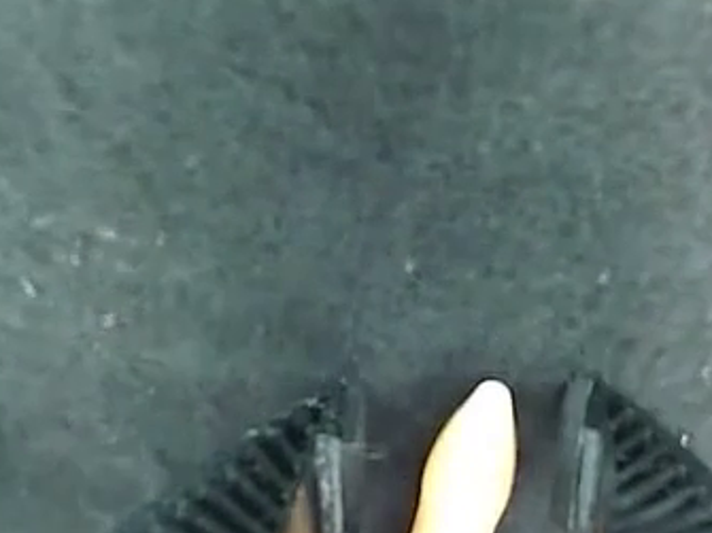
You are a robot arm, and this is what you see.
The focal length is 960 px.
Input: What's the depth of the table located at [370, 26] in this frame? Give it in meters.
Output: About 0.093 m from the camera.
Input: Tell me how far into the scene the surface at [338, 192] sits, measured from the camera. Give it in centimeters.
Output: About 10.8 cm from the camera.
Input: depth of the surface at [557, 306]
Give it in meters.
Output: Roughly 0.116 m.
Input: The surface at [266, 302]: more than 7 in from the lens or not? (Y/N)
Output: N.
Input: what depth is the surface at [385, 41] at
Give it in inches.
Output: It's 3.7 in away.
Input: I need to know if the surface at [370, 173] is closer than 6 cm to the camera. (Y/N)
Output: N.
